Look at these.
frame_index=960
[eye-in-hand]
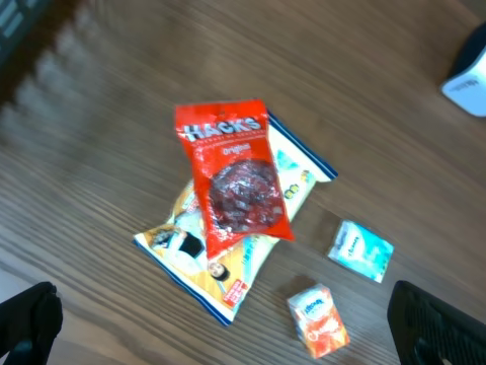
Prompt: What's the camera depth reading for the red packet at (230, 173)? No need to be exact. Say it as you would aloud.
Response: thirty-four centimetres

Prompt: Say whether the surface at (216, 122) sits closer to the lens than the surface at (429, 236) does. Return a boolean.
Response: true

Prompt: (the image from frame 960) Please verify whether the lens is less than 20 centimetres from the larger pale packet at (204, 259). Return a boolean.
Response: false

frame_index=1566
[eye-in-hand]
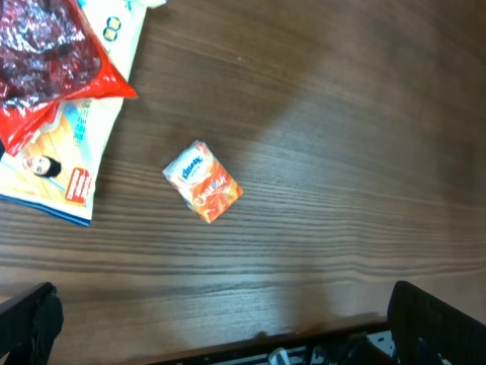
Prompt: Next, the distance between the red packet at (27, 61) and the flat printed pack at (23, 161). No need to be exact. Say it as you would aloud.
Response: seven centimetres

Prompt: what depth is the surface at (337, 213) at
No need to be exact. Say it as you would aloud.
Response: forty-eight centimetres

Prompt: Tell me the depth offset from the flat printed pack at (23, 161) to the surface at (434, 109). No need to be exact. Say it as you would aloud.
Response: thirty-one centimetres

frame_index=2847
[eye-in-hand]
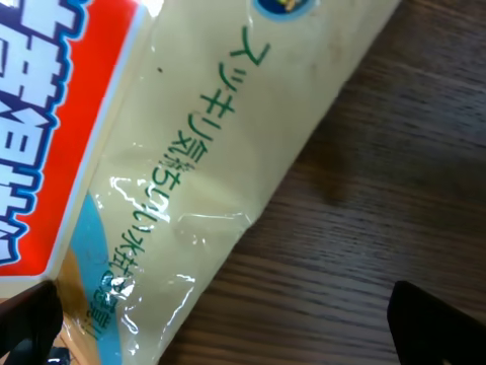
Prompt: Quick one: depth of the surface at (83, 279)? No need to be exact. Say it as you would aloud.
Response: nine centimetres

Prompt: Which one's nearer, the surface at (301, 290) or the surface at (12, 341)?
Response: the surface at (12, 341)

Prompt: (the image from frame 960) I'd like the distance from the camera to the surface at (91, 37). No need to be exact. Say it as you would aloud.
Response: thirty-six centimetres

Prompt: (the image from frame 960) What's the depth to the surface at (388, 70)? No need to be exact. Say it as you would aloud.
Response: forty-seven centimetres

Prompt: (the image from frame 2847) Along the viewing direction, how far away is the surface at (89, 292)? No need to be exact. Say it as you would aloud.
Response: ten centimetres

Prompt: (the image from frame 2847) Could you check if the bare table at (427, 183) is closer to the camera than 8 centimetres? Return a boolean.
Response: false

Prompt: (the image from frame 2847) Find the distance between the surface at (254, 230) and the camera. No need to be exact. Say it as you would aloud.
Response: eleven centimetres

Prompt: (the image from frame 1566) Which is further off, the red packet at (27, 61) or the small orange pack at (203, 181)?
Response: the small orange pack

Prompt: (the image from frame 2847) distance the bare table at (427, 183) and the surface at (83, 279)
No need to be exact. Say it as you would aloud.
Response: eleven centimetres

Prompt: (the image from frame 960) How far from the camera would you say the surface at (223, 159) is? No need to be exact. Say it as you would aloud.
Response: thirty-four centimetres

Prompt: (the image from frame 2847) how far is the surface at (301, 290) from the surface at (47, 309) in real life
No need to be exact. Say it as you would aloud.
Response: nine centimetres

